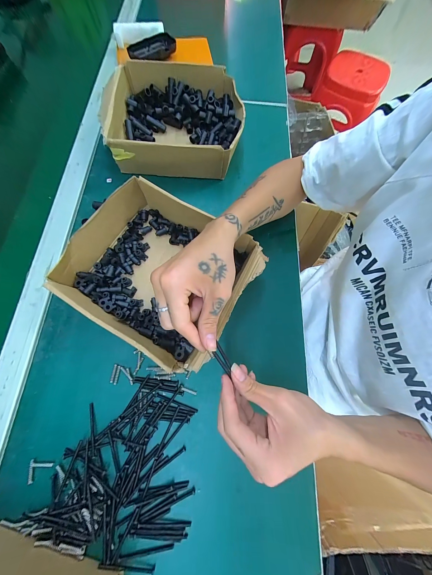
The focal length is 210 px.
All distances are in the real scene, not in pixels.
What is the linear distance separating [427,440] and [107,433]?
39.3cm

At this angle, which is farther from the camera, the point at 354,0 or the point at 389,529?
the point at 354,0

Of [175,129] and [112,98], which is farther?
[175,129]

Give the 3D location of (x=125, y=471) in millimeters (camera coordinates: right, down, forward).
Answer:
(-112, 227, 266)

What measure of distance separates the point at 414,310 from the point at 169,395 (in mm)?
314

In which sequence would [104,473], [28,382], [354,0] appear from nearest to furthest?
[104,473] < [28,382] < [354,0]

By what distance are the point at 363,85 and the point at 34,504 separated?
147.5 cm

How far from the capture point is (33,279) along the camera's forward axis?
1.077ft

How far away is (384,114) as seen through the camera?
23.5cm

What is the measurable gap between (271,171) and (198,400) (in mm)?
345

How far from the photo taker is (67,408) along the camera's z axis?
11.45 inches

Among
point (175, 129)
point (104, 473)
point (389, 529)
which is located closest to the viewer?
point (104, 473)

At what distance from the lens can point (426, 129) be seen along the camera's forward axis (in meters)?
0.193

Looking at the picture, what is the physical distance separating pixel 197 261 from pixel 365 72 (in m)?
1.260

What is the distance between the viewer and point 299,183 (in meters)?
0.310

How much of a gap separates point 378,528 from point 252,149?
0.868m

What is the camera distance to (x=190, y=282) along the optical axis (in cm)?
18.7

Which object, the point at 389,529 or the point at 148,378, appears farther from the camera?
the point at 389,529

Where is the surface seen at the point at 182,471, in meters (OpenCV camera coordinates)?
(-0.043, 0.234, 0.274)

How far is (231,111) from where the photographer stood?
389mm

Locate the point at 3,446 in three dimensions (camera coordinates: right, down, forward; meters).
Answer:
(-0.270, 0.201, 0.275)

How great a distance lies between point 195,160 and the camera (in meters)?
0.347

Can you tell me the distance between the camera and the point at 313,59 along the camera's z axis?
1.199 metres
